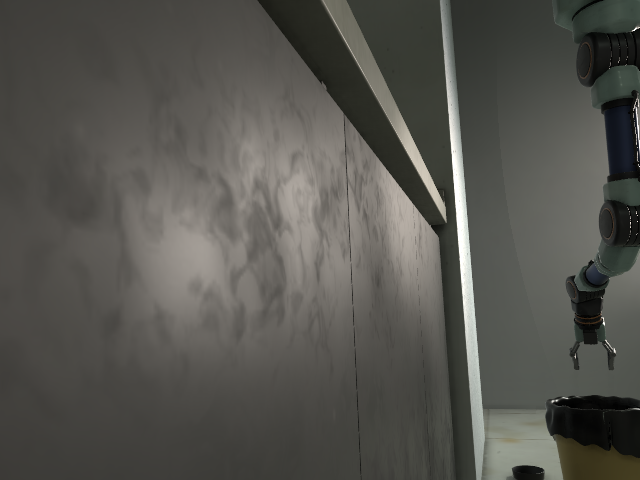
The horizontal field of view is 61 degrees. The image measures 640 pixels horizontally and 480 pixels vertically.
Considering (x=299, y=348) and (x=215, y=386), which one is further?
(x=299, y=348)

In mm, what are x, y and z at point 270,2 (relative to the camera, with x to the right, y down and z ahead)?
(-41, -195, 444)

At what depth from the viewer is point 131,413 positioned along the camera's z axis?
213 mm

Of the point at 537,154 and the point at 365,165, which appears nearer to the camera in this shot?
the point at 365,165

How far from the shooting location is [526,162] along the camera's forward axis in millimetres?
3063

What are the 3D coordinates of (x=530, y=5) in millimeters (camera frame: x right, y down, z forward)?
(1232, -1373, 3166)

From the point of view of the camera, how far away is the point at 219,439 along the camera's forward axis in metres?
0.28

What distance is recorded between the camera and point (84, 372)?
19.1 centimetres

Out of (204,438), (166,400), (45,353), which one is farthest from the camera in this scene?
(204,438)

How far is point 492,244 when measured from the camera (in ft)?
10.05

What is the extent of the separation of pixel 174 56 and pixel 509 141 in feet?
10.19

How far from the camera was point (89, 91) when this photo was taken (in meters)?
0.20

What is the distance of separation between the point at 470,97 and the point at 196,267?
320.6cm

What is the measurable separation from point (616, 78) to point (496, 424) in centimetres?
188.9

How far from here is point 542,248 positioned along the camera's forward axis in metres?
2.98

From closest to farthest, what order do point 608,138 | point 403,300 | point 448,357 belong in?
point 403,300 → point 608,138 → point 448,357

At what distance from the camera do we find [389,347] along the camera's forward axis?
727mm

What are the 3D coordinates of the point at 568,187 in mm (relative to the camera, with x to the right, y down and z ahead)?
(1368, -289, 2978)

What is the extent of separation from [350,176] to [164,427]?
0.40 meters

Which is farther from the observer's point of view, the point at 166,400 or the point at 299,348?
the point at 299,348

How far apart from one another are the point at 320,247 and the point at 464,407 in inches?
47.04

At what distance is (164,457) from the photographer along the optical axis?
0.23m
